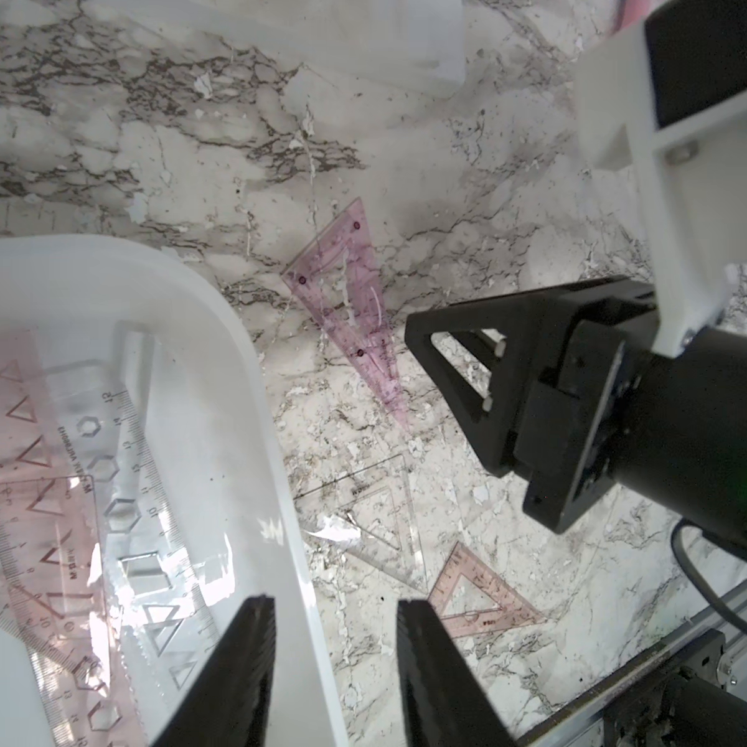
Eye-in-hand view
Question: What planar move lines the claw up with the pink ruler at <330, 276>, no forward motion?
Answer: Left 0.1 centimeters; up 3.1 centimeters

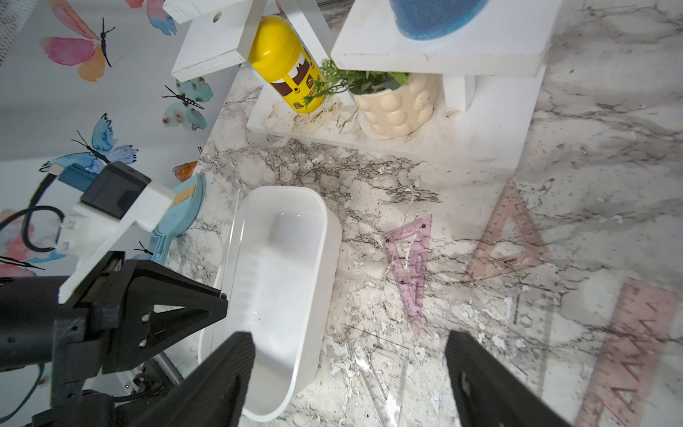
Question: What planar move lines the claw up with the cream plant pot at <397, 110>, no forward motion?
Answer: Right 5.8 centimeters; up 6.3 centimeters

